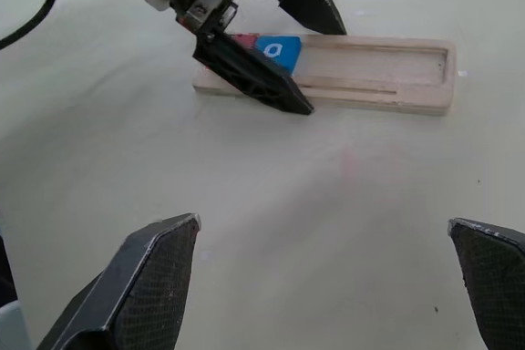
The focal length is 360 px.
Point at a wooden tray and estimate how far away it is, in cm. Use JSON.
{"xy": [395, 75], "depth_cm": 22.5}
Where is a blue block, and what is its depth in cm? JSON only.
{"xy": [282, 48], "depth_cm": 24.0}
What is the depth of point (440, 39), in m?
0.23
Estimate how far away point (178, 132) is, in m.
0.23
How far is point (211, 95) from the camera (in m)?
0.24
